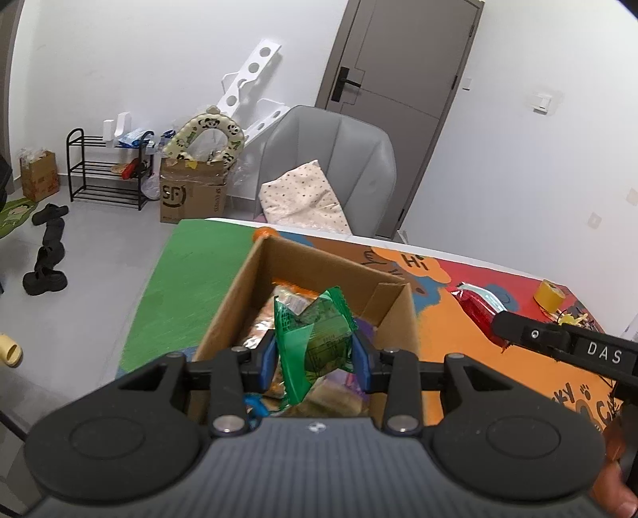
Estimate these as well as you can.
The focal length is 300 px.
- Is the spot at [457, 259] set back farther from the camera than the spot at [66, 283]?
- No.
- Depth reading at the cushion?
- About 97.6 cm.
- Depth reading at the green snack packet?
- About 13.6 cm.
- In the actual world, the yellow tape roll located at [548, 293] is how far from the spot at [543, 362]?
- About 24.1 cm.
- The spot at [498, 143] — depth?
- About 125.5 cm.
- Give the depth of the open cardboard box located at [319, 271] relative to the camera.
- About 29.8 cm.
